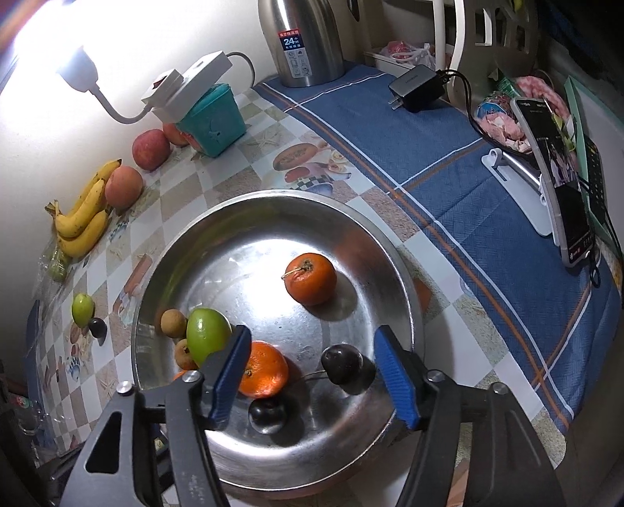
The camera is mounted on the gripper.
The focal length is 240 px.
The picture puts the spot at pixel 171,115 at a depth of 200 mm.
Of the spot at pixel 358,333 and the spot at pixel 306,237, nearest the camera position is the spot at pixel 358,333.
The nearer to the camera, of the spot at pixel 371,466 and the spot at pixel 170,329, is the spot at pixel 371,466.
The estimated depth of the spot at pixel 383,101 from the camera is 270 mm.
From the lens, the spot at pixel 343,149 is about 240 mm away.
